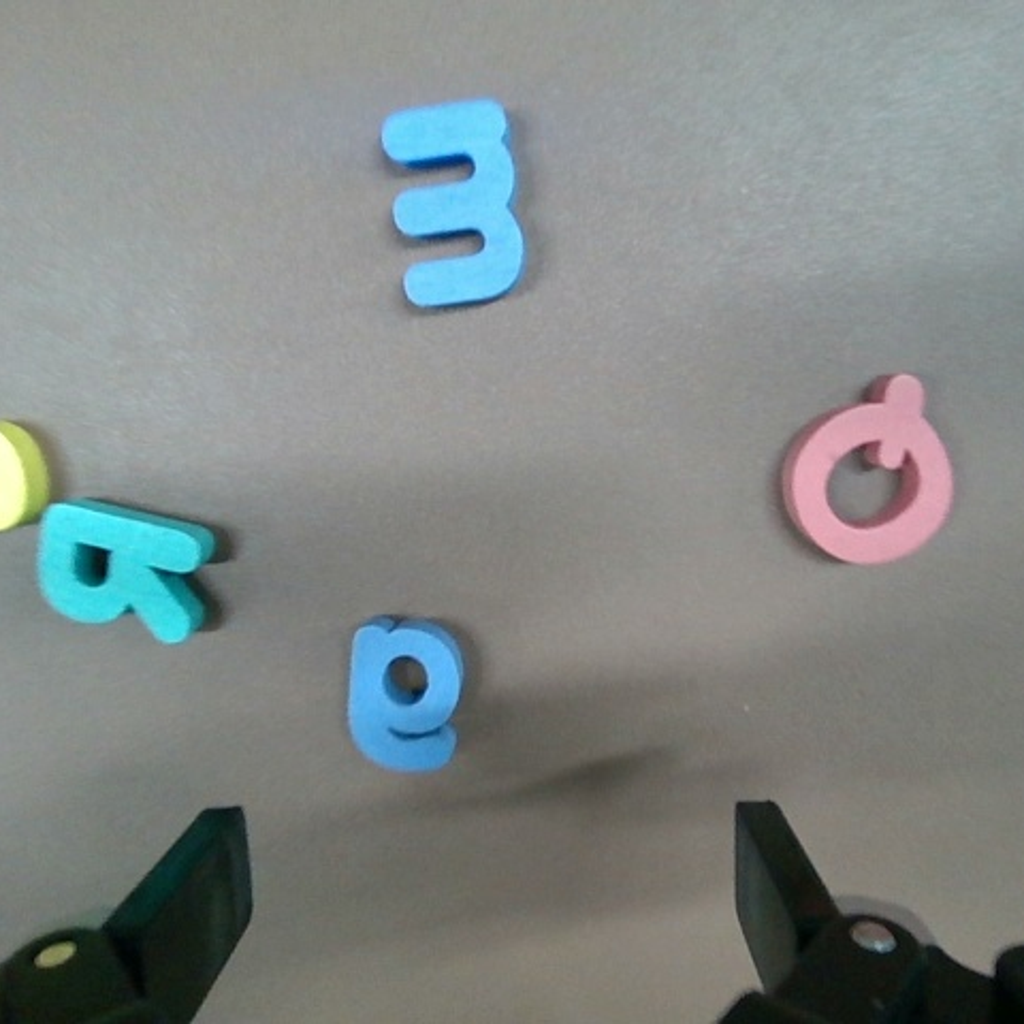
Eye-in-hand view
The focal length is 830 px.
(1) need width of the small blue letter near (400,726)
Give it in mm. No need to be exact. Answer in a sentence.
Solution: It measures about 24 mm.
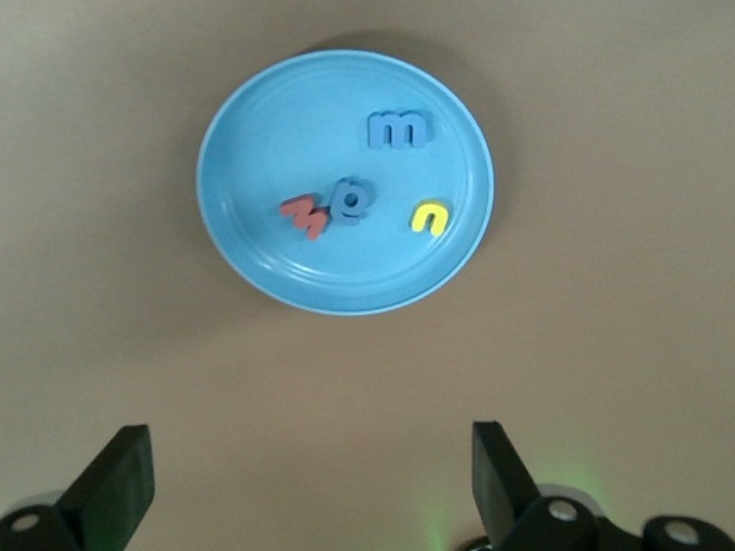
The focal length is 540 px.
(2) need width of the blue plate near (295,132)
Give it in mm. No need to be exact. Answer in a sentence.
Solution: It measures about 195 mm.
